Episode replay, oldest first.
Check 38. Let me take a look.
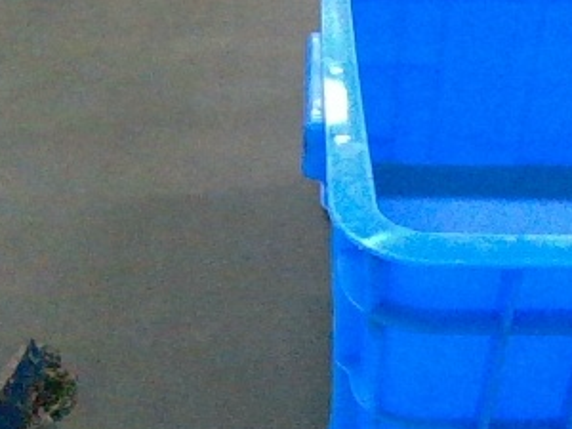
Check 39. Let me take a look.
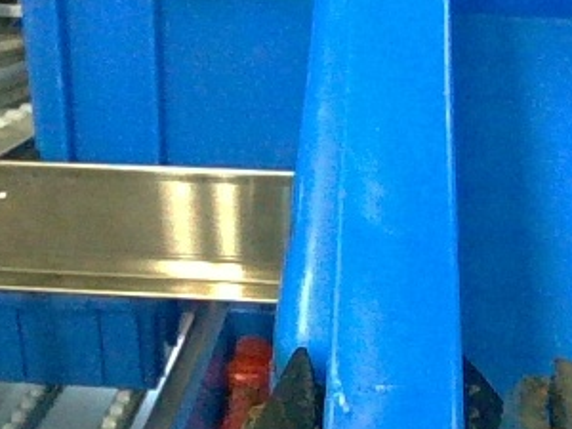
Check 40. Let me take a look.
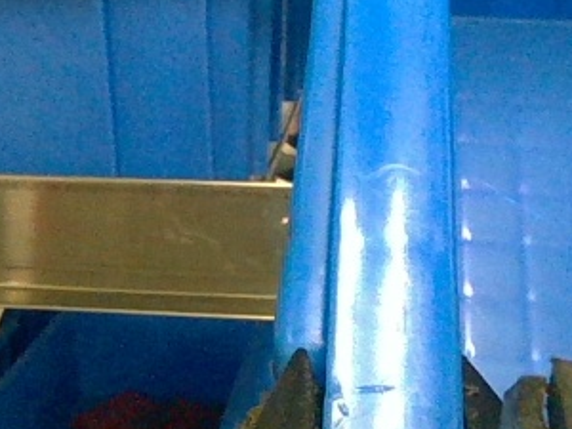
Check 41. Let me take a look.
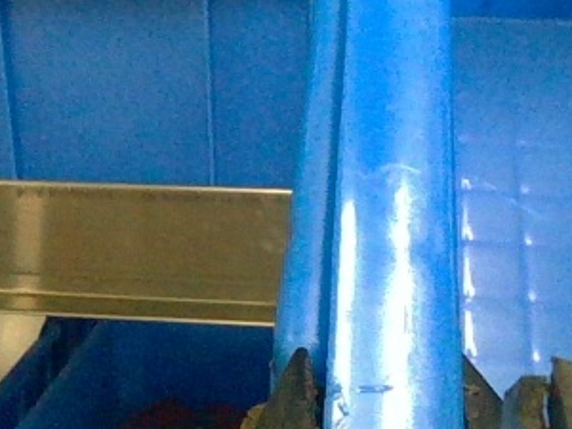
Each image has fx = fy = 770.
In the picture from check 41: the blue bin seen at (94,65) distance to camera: 0.519 metres.
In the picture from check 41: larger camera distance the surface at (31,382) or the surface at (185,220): The surface at (31,382).
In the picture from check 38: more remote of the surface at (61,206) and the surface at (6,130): The surface at (6,130).
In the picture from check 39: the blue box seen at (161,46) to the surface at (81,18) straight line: 0.061 metres.
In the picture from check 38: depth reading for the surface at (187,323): 0.443 metres.
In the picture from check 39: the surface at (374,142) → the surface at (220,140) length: 0.473 metres.
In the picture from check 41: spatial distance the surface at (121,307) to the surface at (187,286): 0.047 metres.
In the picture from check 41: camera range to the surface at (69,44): 0.514 metres.
